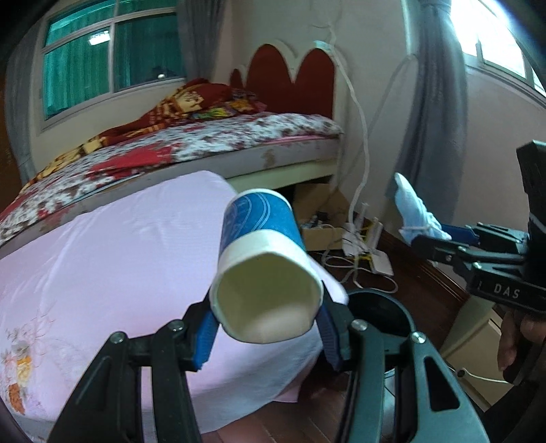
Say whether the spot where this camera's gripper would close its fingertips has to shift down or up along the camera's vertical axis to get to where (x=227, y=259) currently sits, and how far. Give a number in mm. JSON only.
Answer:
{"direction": "up", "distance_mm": 23}

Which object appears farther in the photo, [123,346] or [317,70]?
[317,70]

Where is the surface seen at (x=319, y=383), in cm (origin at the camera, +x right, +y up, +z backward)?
(15.6, -44.9, -49.0)

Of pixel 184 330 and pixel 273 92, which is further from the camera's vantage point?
pixel 273 92

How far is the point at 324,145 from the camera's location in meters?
0.907

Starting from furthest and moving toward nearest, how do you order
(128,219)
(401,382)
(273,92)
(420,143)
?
(273,92) → (420,143) → (128,219) → (401,382)

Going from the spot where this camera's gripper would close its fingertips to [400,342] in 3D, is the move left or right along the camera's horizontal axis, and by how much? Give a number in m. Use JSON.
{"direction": "right", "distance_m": 0.056}

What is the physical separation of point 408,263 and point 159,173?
1.115m

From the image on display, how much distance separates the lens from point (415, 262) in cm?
81.8

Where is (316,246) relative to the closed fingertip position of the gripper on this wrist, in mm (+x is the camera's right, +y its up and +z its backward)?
(227, -31, -801)

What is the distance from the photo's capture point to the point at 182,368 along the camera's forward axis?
57 millimetres

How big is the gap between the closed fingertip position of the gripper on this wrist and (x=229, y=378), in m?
0.129

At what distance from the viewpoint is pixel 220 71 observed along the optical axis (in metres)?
1.616

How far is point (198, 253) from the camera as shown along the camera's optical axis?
0.310 m

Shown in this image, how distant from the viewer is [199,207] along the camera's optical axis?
1.384ft

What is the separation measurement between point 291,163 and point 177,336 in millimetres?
881

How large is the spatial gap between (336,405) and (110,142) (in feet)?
5.630

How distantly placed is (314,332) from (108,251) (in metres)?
0.379

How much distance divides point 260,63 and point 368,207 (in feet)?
4.284

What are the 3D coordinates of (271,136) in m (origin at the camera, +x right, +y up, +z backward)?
(0.017, 0.378, -0.766)

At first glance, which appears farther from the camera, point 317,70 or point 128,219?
point 317,70

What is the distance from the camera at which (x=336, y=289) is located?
9.73 inches

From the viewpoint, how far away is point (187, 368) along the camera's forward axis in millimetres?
63

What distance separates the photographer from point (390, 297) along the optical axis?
0.452m

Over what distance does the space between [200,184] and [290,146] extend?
1.505ft

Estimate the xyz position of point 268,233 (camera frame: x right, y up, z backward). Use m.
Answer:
(0.001, -0.001, -0.091)

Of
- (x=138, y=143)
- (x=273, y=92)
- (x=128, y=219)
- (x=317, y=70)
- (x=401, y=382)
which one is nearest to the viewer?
(x=401, y=382)
